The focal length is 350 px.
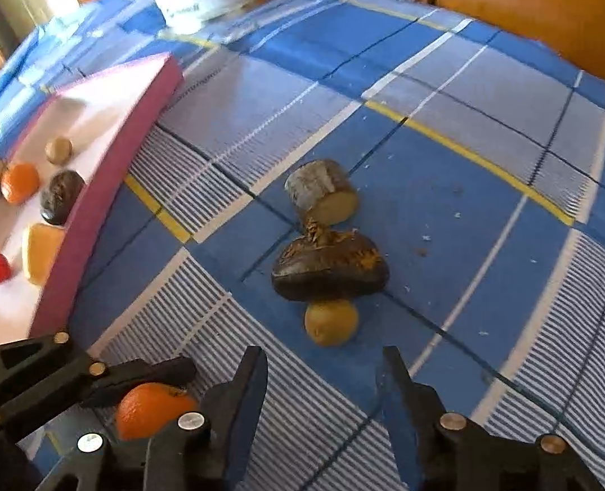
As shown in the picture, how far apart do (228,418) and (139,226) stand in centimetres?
16.7

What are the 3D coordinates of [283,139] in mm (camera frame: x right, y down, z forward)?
(-13, -72, 226)

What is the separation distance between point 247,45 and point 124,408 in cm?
31.9

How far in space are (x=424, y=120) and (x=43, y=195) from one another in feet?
0.94

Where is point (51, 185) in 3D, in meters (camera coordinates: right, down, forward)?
(-0.191, -0.048, 0.210)

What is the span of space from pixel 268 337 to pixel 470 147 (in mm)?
172

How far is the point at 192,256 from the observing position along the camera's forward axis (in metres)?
0.19

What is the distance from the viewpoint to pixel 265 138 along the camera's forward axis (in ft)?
0.75

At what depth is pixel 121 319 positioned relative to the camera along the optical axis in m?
0.18

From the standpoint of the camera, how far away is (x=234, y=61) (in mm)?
286

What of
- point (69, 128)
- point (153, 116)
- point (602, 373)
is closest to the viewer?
point (602, 373)

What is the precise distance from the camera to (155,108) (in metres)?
0.25

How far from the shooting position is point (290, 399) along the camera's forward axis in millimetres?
146

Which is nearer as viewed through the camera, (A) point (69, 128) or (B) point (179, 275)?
(B) point (179, 275)

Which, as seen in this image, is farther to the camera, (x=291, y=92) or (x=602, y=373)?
(x=291, y=92)

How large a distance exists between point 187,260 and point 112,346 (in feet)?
0.22

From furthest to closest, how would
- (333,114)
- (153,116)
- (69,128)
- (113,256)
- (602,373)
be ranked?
1. (69,128)
2. (153,116)
3. (333,114)
4. (113,256)
5. (602,373)

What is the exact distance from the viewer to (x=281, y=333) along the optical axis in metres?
0.16

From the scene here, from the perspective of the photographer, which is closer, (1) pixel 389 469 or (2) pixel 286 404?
(1) pixel 389 469

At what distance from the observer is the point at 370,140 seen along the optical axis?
0.706ft

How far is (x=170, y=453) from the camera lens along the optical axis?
2.37 inches

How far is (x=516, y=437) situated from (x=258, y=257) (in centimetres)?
16.0

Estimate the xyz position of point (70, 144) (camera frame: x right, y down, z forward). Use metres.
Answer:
(-0.219, -0.098, 0.263)
